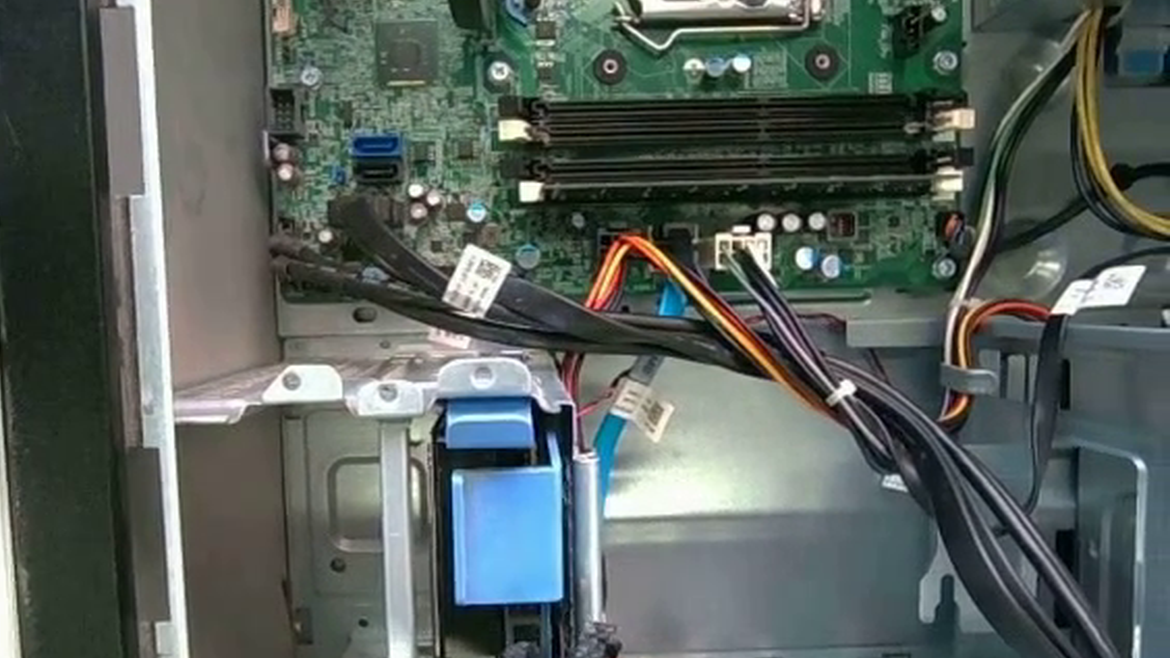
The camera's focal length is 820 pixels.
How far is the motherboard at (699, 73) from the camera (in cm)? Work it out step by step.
Physical size ≈ 24.4 cm
Edge pixels: (268, 73), (959, 73)
Apparent size = 959 − 268 = 691 px
Distance from the camera = focal length × physical size / apparent size = 820 × 24.4 / 691 = 29.0 cm
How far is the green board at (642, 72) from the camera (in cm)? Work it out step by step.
Physical size ≈ 24.2 cm
Edge pixels: (268, 72), (955, 72)
Apparent size = 955 − 268 = 687 px
Distance from the camera = focal length × physical size / apparent size = 820 × 24.2 / 687 = 28.9 cm
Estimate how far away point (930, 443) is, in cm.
22.9
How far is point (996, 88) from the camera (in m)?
0.296
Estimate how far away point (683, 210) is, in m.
0.284
